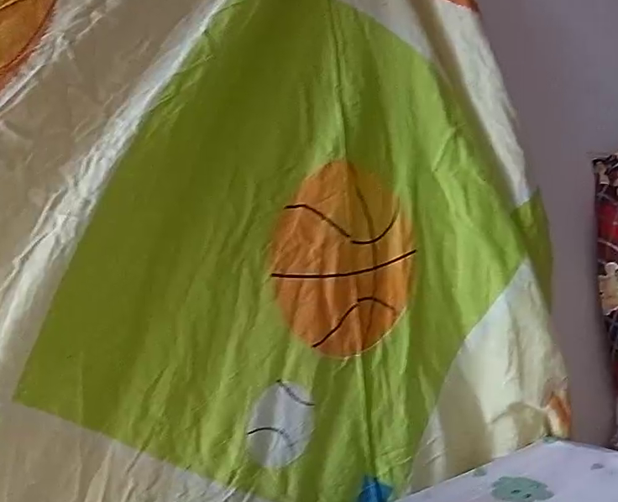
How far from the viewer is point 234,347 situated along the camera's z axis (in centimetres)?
40.5

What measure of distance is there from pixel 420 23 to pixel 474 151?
15.4cm

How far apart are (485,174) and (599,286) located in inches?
9.07

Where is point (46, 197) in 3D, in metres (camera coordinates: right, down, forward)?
(-0.195, -0.050, 0.356)

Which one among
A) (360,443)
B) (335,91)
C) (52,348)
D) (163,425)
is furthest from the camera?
(335,91)

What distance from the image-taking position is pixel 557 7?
2.033ft

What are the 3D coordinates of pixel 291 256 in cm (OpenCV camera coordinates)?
(-1.4, 0.4, 42.8)

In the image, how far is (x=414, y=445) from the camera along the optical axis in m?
0.436

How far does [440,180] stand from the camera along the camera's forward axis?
47.3cm

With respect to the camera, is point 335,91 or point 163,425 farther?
point 335,91

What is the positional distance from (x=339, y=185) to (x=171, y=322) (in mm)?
181

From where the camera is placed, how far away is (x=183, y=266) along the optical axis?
1.324ft

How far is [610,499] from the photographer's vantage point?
1.028 feet

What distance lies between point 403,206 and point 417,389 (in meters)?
0.166

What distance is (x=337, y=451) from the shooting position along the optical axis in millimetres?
416

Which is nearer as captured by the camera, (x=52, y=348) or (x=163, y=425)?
(x=52, y=348)

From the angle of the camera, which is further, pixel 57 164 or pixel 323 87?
pixel 323 87

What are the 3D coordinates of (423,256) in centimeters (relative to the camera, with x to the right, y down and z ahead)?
(10.3, 0.3, 46.3)

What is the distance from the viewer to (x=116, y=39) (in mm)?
393

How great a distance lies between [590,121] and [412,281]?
389mm

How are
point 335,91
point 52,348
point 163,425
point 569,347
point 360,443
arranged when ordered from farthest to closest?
point 569,347
point 335,91
point 360,443
point 163,425
point 52,348

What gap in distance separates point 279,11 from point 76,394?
0.380 m

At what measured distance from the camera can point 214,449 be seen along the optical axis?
1.269ft
